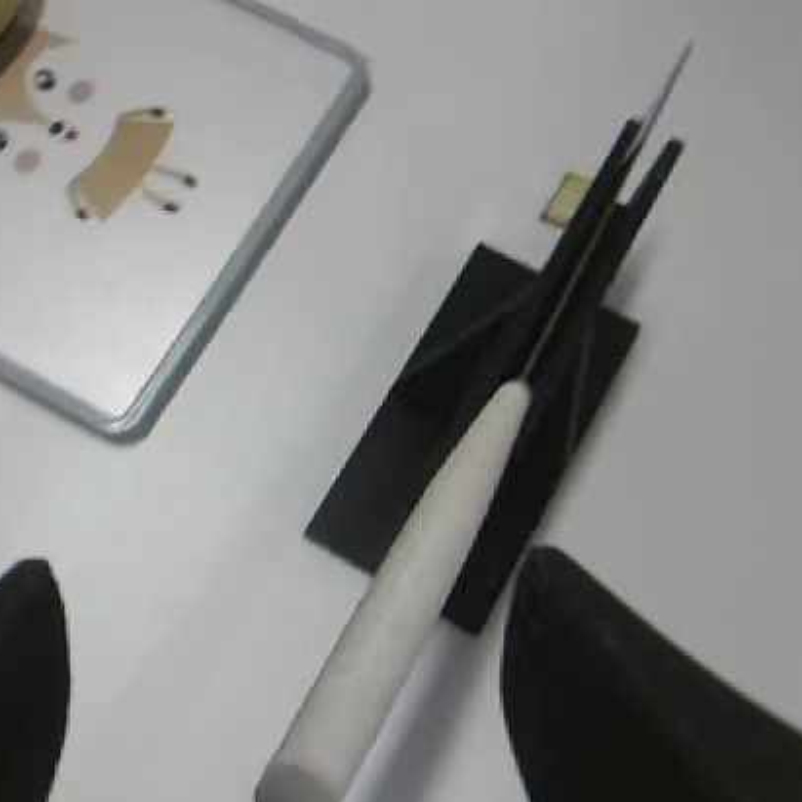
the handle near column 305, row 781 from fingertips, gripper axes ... 0.004m right; 0.094m down; 0.070m forward
